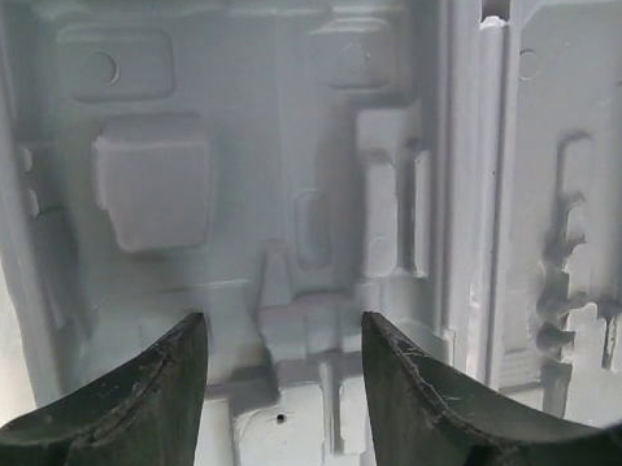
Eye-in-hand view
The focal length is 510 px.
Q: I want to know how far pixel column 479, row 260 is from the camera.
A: I'd say 15.0 cm.
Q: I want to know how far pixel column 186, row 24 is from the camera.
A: I'd say 13.1 cm.
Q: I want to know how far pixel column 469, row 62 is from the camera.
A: I'd say 13.7 cm.
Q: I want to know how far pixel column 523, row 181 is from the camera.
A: I'd say 16.2 cm.
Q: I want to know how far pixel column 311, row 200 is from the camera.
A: I'd say 14.7 cm.
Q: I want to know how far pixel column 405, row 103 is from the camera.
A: I'd say 14.6 cm.
